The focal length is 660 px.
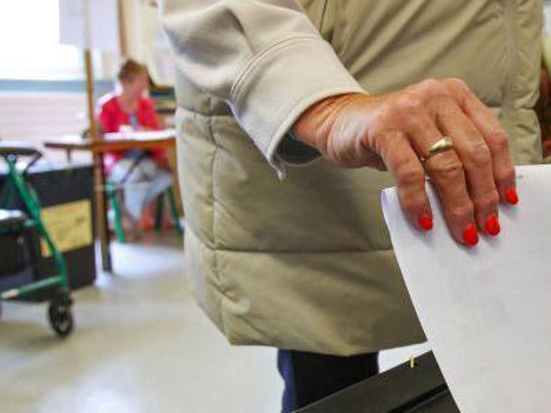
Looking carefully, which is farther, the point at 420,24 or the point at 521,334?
the point at 420,24

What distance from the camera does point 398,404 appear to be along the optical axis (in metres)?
0.41

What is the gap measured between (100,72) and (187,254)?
15.5ft

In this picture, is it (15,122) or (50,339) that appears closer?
(50,339)

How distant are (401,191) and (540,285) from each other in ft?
0.37

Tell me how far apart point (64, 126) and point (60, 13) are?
2.02 meters

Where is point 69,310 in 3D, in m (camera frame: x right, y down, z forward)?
(-0.70, 0.37, 2.50)

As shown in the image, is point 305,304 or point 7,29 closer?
point 305,304

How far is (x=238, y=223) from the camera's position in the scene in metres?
0.60

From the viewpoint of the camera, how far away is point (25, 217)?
2430 millimetres

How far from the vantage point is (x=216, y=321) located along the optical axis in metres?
0.64

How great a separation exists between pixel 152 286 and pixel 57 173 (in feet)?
2.02

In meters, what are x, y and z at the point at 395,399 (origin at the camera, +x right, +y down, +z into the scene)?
(0.08, 0.12, 0.42)

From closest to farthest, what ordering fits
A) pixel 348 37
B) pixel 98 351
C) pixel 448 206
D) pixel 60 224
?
pixel 448 206 < pixel 348 37 < pixel 98 351 < pixel 60 224

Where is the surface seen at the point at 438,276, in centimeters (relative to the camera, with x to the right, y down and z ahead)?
(8, 4, 33)

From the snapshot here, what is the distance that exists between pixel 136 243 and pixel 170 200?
1.17ft

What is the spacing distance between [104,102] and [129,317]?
6.20 feet

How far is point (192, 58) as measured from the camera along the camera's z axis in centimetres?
50

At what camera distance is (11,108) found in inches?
181

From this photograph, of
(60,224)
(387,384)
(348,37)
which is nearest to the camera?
(387,384)

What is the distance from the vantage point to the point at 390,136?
1.11 ft

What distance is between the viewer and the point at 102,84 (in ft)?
17.1

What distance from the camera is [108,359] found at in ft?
7.37
